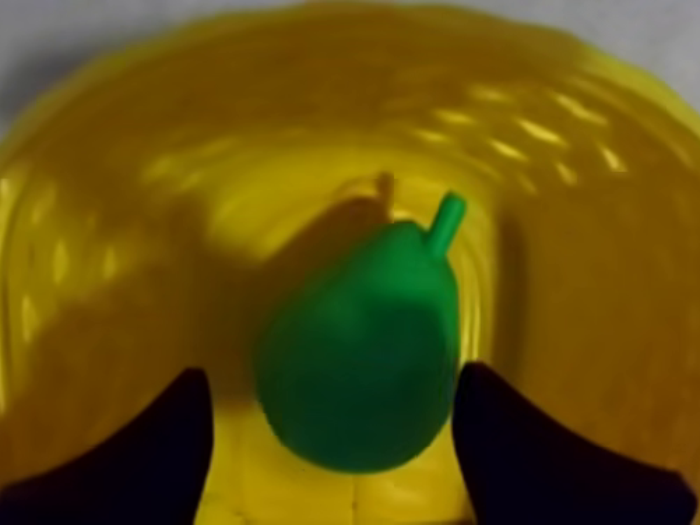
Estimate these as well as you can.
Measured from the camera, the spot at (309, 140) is 20.3 centimetres away.
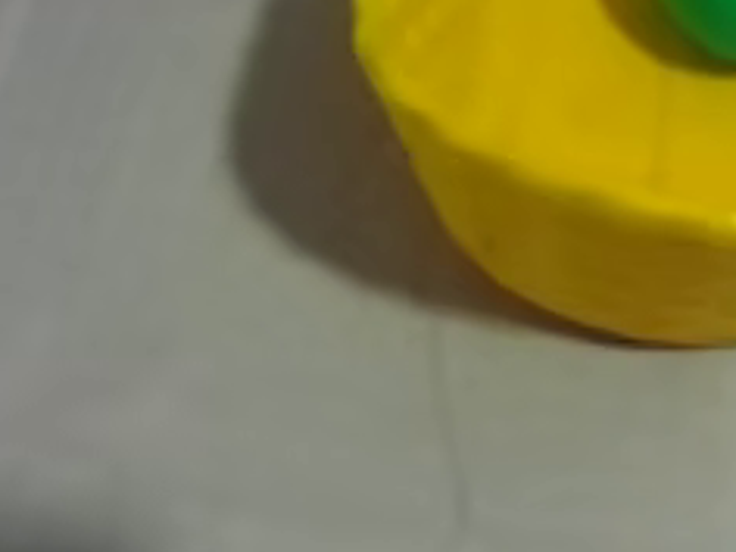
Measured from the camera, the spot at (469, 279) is 38.9 centimetres away.
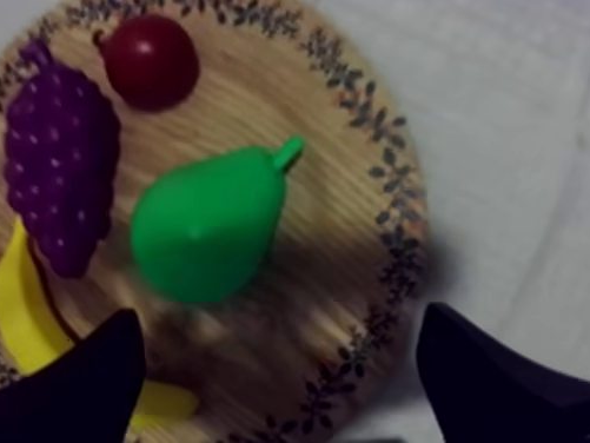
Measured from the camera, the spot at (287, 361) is 24.2 centimetres away.
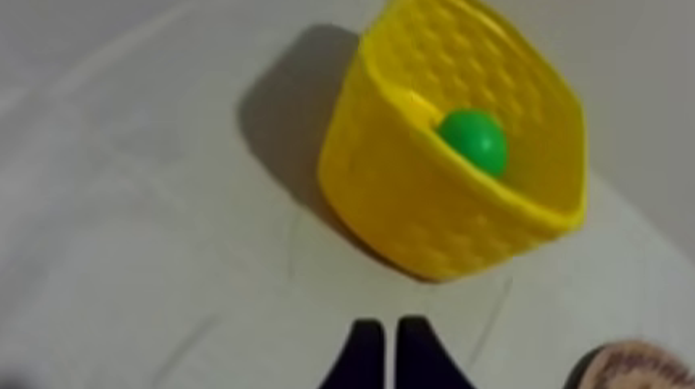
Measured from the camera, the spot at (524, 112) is 55.3 centimetres away.
